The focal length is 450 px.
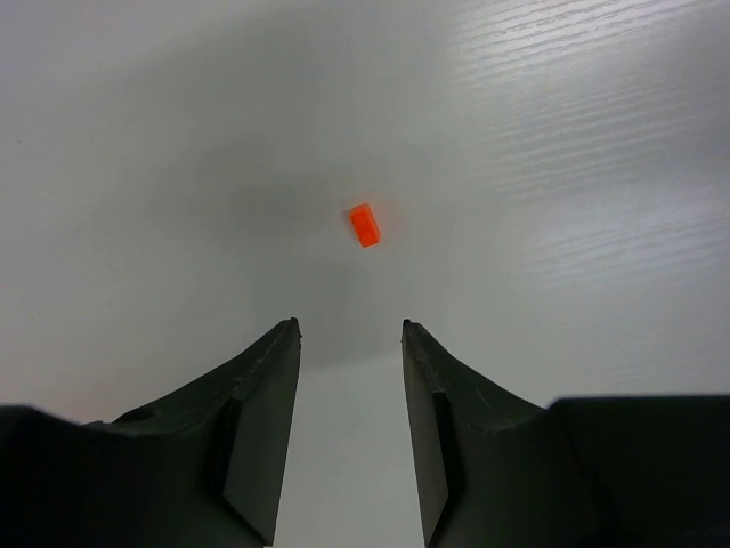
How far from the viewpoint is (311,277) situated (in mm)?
212

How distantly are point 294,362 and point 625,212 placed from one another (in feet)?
0.483

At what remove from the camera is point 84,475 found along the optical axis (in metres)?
0.042

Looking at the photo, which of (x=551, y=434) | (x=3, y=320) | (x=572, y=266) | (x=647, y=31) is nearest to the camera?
(x=551, y=434)

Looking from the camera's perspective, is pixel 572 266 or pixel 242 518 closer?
pixel 242 518

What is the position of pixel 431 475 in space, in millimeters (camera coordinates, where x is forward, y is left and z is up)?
(77, -11, -35)

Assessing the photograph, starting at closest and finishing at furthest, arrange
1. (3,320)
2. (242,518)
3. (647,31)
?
(242,518), (647,31), (3,320)

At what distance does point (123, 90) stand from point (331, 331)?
0.139 meters

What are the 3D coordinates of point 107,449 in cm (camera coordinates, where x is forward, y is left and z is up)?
(4.4, 2.6, -1.7)

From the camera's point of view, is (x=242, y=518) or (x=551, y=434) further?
(x=242, y=518)

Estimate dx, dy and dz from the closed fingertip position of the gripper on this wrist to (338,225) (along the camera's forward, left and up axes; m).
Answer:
(0.050, 0.007, 0.040)

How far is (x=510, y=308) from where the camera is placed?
20.8cm

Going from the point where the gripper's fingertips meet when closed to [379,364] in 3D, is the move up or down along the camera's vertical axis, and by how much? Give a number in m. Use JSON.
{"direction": "down", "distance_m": 0.028}

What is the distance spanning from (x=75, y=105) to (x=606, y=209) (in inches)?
8.93

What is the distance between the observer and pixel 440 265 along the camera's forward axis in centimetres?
20.2

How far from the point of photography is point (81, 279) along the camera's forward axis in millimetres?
225

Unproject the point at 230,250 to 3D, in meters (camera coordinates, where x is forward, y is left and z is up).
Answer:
(0.210, 0.065, 0.011)

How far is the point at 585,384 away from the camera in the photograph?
22.2cm

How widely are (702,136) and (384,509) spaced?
0.256m

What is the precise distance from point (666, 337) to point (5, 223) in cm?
32.1

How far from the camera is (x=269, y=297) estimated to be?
0.718 ft

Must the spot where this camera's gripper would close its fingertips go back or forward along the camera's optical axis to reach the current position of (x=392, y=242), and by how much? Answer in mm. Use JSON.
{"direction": "forward", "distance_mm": 51}

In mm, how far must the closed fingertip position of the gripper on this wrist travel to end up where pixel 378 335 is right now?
74

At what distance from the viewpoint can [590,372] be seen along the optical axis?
0.219m

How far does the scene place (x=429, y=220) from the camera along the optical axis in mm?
194

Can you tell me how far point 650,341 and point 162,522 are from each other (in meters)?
0.220

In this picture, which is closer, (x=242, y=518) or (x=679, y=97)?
(x=242, y=518)
